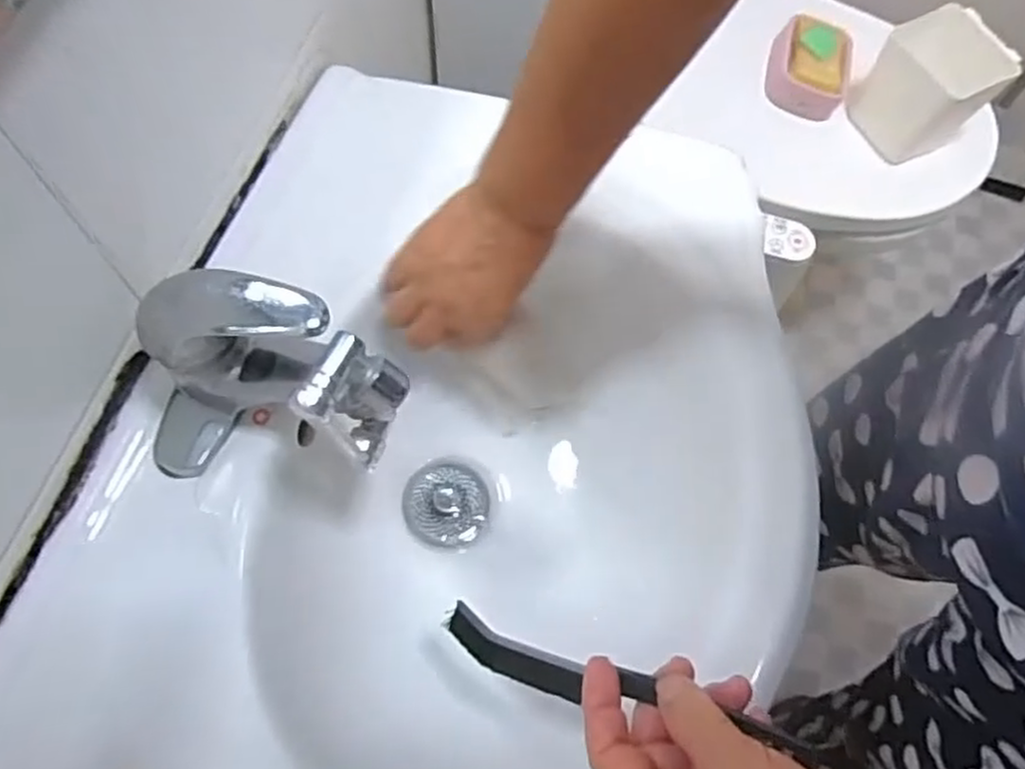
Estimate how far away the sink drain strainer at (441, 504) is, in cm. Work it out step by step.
Edge pixels: (447, 459), (447, 549)
True span ≈ 6.6 cm
Apparent span = 549 - 459 = 90 px
Focal length ≈ 740 px
Depth = focal length * true span / apparent span = 740 * 6.6 / 90 = 54.3 cm
